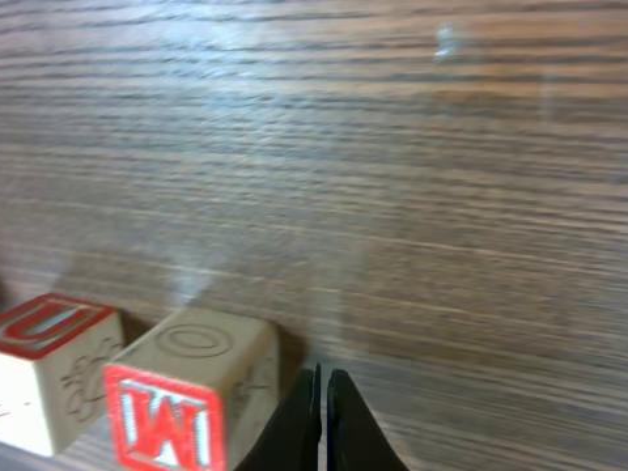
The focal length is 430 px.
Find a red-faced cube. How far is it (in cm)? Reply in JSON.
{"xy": [191, 378], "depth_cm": 9.0}
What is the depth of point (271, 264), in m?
0.109
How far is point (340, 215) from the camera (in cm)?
9.9
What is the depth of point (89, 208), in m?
0.121
